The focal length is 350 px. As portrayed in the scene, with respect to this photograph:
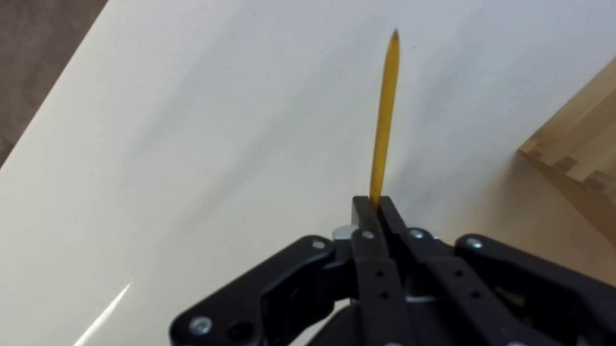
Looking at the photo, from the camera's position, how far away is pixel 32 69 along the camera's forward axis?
1.01 metres

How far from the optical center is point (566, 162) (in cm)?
16.7

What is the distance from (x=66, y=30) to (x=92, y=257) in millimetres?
1034

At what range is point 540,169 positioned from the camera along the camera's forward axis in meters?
0.19

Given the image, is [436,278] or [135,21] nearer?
[436,278]

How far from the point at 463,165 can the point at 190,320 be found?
168 mm

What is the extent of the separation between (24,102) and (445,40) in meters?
1.27

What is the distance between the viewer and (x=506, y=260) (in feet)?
0.36

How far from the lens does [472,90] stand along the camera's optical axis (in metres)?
0.18

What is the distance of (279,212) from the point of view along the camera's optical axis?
209 millimetres

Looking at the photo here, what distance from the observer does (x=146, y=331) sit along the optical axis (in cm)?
23.9

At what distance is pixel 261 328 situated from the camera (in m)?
0.09

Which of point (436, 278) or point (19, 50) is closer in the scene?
point (436, 278)

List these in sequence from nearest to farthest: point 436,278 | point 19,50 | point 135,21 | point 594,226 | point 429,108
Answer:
point 436,278, point 135,21, point 429,108, point 594,226, point 19,50

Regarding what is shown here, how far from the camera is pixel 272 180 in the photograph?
0.20 meters

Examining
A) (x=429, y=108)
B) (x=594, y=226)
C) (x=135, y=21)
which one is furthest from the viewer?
(x=594, y=226)

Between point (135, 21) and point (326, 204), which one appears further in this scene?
point (326, 204)

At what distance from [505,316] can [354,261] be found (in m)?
0.04

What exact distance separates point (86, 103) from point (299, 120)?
110mm

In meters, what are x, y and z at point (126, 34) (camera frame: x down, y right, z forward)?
(-0.067, -0.088, 0.169)

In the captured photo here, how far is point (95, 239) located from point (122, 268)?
0.02 m

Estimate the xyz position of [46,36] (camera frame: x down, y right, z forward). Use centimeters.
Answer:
(-38.6, -73.1, 98.0)

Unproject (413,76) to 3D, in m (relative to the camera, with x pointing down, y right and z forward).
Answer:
(-0.051, 0.053, 0.181)
